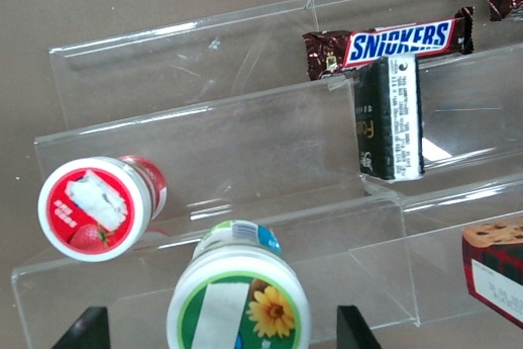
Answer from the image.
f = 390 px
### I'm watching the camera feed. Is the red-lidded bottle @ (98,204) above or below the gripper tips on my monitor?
Above

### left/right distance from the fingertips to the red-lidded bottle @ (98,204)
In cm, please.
Left 6.8 cm

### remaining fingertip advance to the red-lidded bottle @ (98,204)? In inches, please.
1.9 in

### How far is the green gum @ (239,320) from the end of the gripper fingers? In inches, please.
0.6 in

